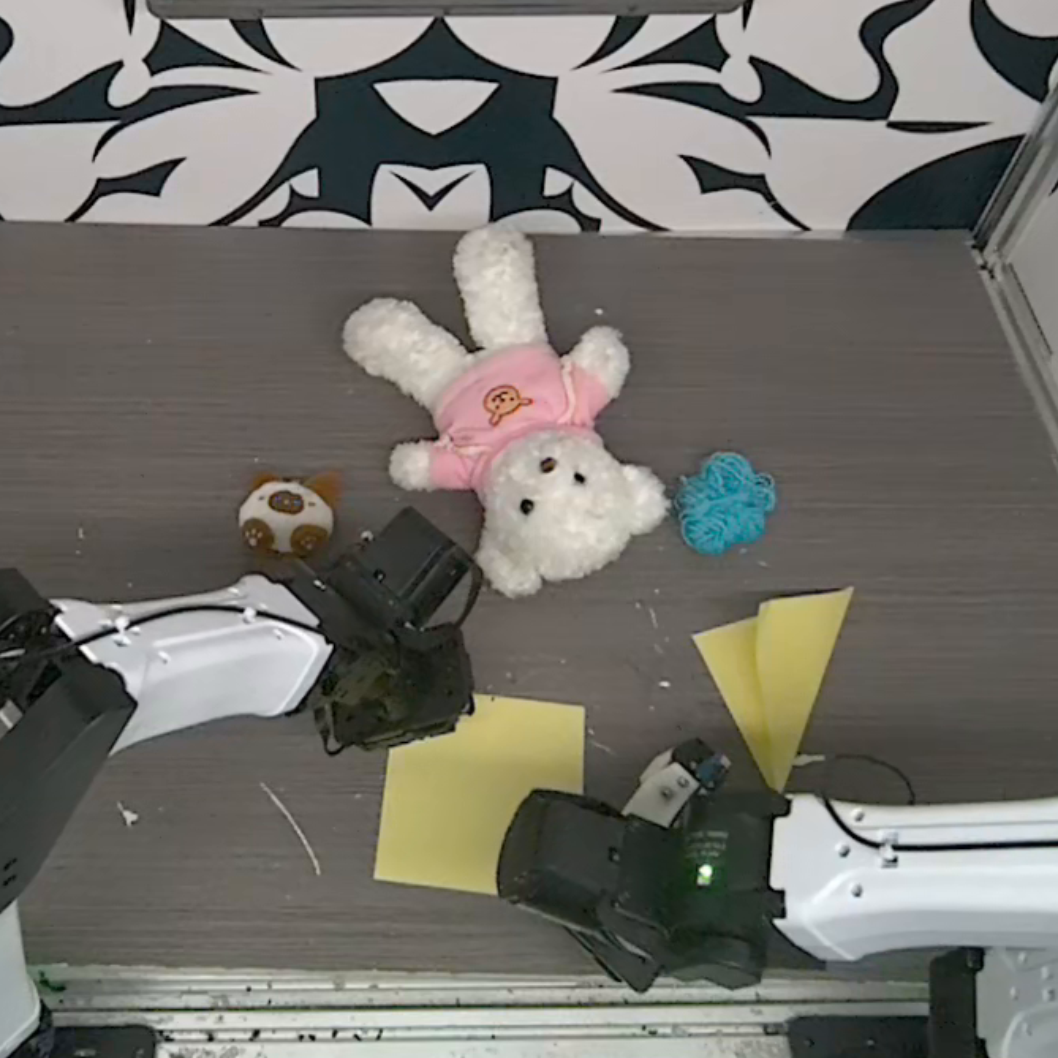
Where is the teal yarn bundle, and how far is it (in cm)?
(725, 508), 100.0 cm
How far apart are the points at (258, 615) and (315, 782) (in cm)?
31.2
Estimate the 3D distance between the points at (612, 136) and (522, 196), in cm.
11.0
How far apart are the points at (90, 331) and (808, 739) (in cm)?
75.9
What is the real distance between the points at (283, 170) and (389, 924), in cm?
70.1
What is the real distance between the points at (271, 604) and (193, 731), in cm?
8.2
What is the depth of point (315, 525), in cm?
98.2
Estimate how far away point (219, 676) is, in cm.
57.2
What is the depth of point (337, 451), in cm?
105.8
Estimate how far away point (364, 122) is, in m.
1.162
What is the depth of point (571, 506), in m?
0.930
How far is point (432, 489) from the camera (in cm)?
101.7
